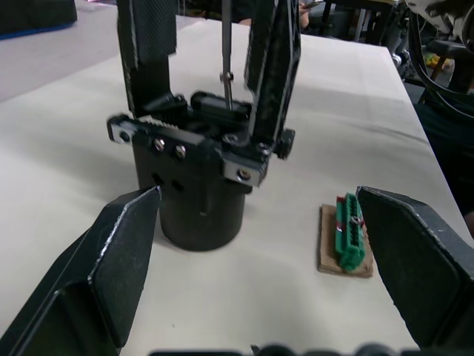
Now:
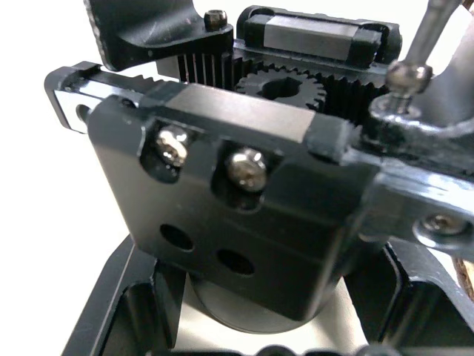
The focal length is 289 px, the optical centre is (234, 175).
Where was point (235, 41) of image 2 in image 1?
[189, 107]
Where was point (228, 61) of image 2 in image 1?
[184, 116]
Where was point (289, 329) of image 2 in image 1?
[215, 252]
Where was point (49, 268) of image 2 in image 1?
[87, 223]
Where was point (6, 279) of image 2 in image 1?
[64, 228]
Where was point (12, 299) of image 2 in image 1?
[68, 236]
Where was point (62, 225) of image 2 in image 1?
[94, 203]
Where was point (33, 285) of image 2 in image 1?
[79, 231]
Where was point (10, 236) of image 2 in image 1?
[65, 208]
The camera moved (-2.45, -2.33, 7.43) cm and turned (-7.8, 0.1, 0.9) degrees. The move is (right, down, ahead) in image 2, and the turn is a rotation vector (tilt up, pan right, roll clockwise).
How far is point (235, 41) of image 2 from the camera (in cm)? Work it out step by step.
Match in image 1: (189, 107)
Lens distortion: small
Without the rotation = (189, 107) rotated by (7.8, -0.1, -0.9) degrees = (185, 65)
Disparity in x = 185 - 235 = -50 px
Pixels from centre = 185 - 234 = -49 px
Depth = (focal length × move right - pixels from centre × move ahead) / disparity = (289 × (-2.45) - (-49) × 7.43) / (-50) = (-708.05 - (-364.07)) / (-50) = -343.98 / (-50) = 6.9 cm
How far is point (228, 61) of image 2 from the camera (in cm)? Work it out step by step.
Match in image 1: (184, 116)
Lens distortion: small
Without the rotation = (184, 116) rotated by (7.8, -0.1, -0.9) degrees = (180, 74)
Disparity in x = 180 - 228 = -48 px
Pixels from centre = 180 - 234 = -54 px
Depth = (focal length × move right - pixels from centre × move ahead) / disparity = (289 × (-2.45) - (-54) × 7.43) / (-48) = (-708.05 - (-401.22)) / (-48) = -306.83 / (-48) = 6.4 cm
